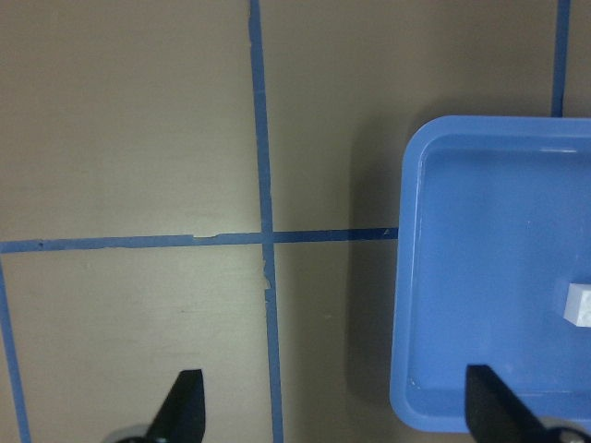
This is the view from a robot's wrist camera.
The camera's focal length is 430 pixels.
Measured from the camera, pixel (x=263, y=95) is 35 cm away.
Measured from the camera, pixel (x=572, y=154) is 35 cm away.
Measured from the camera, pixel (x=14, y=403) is 40 cm away.
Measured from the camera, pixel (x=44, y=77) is 34 cm away.
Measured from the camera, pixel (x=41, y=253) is 37 cm away.
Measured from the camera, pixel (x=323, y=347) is 39 cm away.
